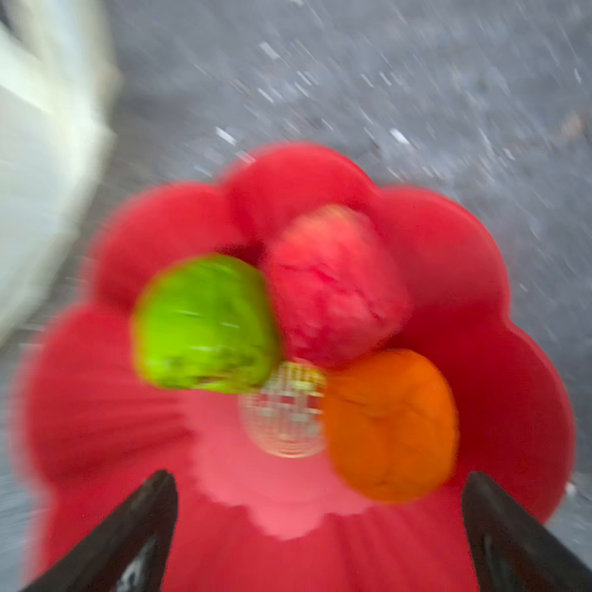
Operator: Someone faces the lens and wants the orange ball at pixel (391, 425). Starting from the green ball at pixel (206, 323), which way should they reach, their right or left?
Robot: Left.
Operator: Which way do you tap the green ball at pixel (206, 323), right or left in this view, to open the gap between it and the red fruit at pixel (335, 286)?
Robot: Left.
